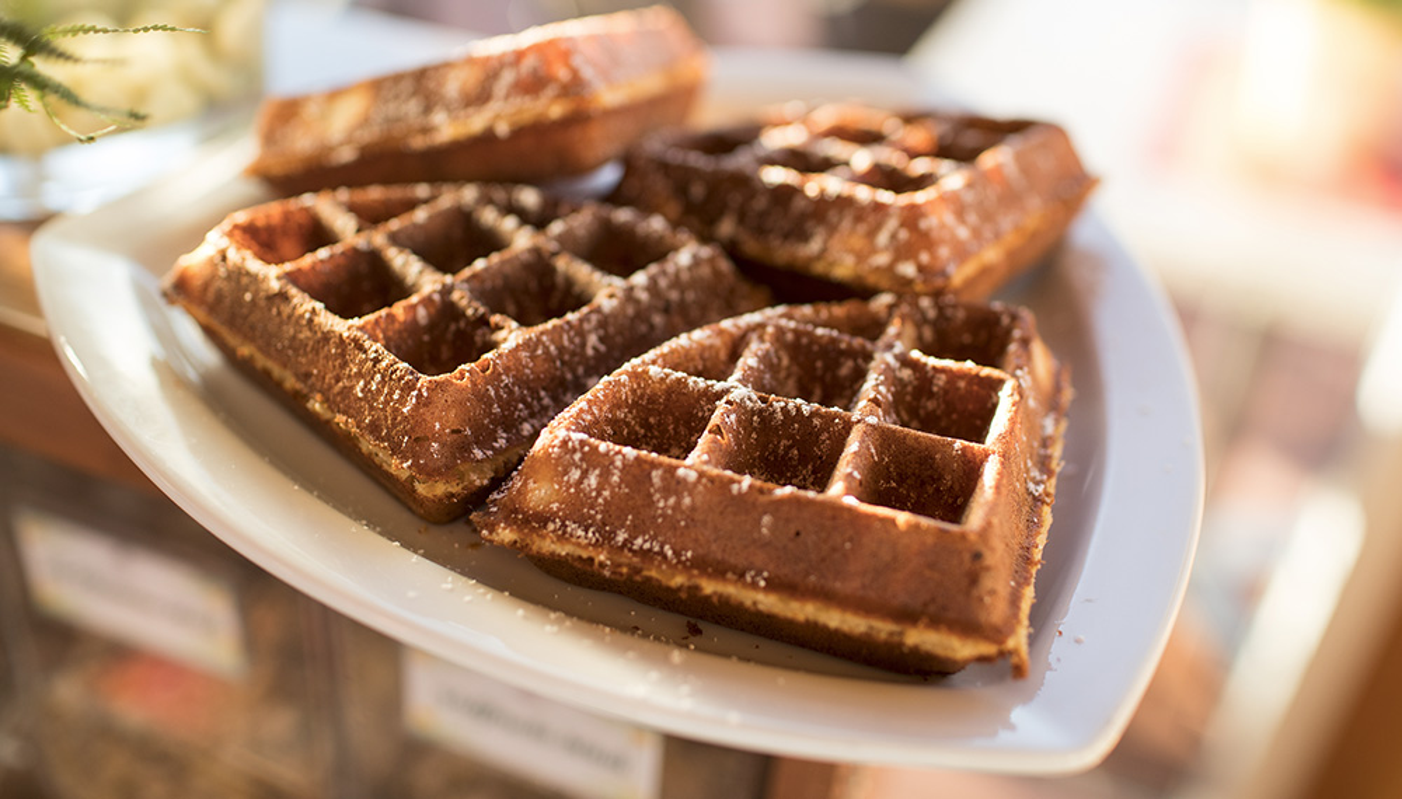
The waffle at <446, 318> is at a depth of 31cm.
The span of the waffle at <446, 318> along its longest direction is 13cm.
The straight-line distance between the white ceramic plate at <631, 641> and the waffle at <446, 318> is 10cm.
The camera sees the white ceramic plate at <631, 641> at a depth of 24cm.
